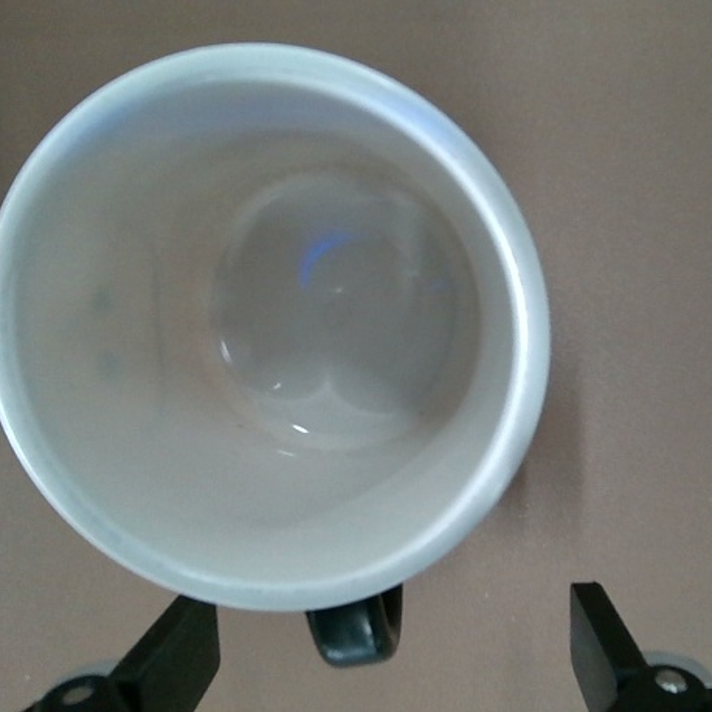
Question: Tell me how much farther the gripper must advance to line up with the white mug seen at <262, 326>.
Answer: Close to 3.0 centimetres.

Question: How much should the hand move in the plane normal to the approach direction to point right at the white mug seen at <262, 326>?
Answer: It's 4.2 centimetres to the left and 7.2 centimetres up.

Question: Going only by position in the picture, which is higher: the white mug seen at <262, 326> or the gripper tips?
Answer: The white mug seen at <262, 326> is higher in the picture.

